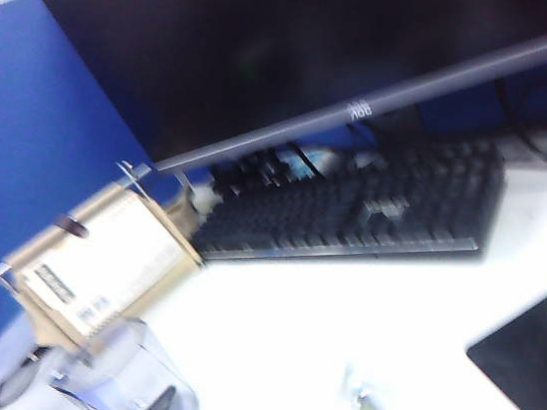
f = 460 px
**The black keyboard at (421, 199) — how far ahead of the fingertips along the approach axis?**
About 34.2cm

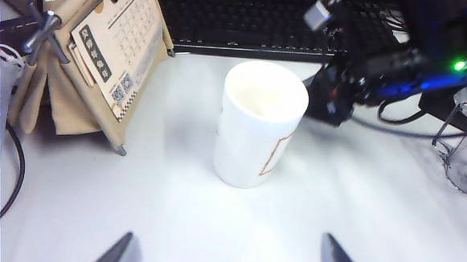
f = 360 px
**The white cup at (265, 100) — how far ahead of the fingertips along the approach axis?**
About 25.1cm

